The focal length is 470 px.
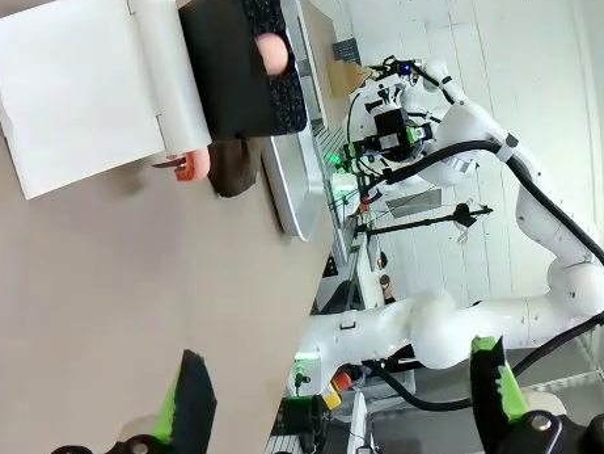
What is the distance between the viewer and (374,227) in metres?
2.920

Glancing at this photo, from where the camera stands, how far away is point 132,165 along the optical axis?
350 mm

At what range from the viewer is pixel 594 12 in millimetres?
2785

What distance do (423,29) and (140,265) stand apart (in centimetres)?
364.9

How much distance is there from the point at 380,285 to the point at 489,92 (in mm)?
1837

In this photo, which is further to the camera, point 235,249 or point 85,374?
point 235,249

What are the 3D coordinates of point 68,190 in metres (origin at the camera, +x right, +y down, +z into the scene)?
(-0.146, -0.023, 0.272)

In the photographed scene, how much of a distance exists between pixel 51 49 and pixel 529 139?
12.837ft

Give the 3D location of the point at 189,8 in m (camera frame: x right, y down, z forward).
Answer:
(-0.062, -0.120, 0.237)

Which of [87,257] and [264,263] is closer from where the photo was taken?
[87,257]

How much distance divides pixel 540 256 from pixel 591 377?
4.105 ft

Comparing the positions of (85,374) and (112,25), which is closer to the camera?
(112,25)

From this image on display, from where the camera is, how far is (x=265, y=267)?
24.40 inches

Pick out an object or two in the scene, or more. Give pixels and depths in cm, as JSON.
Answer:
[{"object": "stand", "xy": [80, 87], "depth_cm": 23.4}]

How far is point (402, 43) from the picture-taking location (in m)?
3.519

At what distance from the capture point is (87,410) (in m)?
0.250

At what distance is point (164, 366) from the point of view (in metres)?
0.344

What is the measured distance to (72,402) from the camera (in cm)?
24.0
